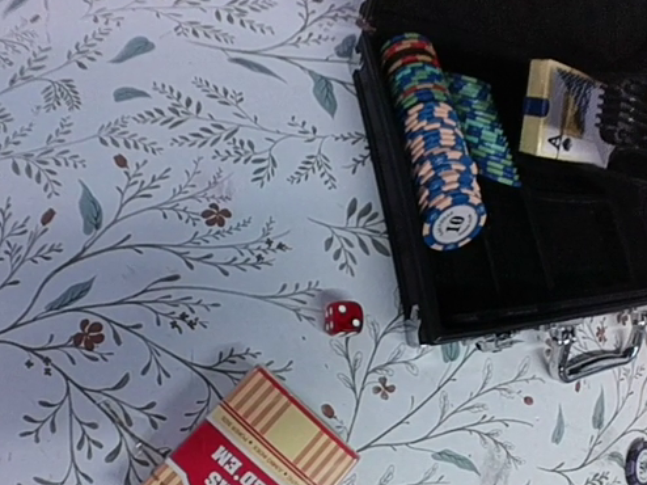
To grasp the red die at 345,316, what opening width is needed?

1.9 centimetres wide.

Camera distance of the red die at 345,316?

Somewhere near 22.2 centimetres.

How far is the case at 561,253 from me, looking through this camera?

About 28.9 centimetres.

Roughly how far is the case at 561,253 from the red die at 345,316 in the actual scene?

About 17.5 centimetres.

